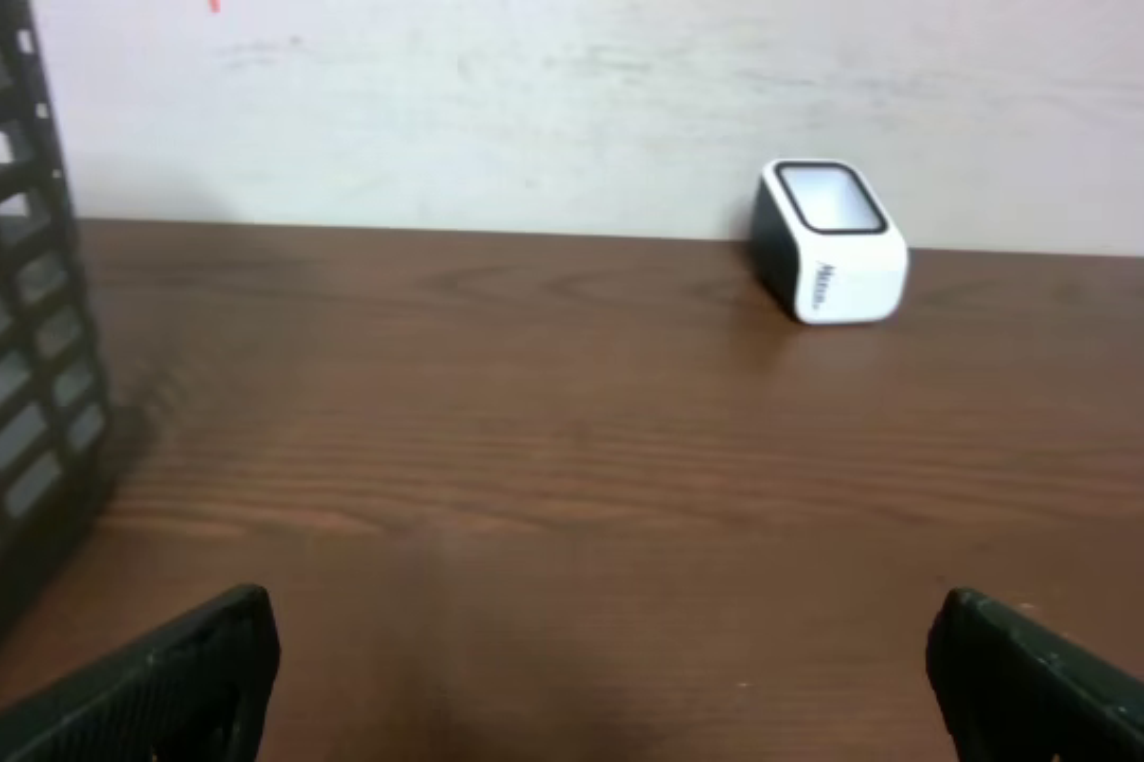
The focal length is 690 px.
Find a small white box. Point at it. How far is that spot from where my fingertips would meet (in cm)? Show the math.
Where the fingertips would meet: at (592, 626), depth ≈ 9.5 cm
Small white box: at (827, 242), depth ≈ 48.5 cm
Ahead = object depth - fingertip depth = 48.5 - 9.5 = 39.0 cm
Right of the fingertips ≈ 16.2 cm
Down from the fingertips ≈ -13.3 cm
Total distance = √(ahead² + right² + down²) = √(39.0² + 16.2² + (-13.3)²) = 44.3 cm
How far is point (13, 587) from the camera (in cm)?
25.4
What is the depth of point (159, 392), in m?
0.384
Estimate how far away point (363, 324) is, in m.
0.462
